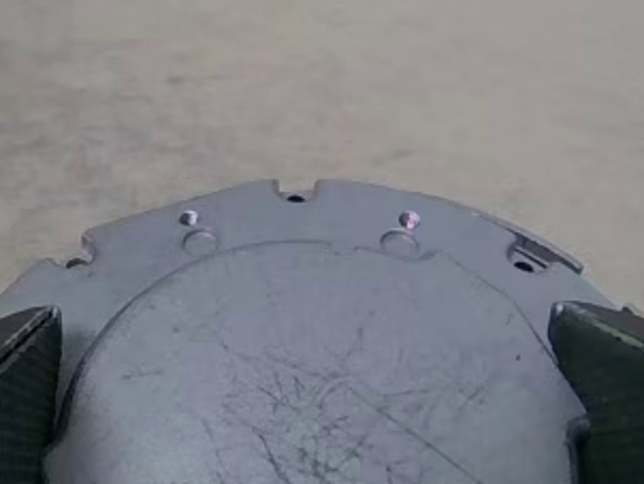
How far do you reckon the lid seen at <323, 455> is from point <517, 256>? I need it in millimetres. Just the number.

42

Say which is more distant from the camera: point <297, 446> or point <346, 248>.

point <346, 248>

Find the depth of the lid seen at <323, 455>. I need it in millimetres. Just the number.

90

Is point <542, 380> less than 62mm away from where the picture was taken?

Nope

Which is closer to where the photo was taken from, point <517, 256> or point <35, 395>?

point <35, 395>

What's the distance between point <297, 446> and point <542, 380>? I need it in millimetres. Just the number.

30

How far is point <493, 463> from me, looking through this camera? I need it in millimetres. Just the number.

92

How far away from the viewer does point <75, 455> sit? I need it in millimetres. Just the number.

88

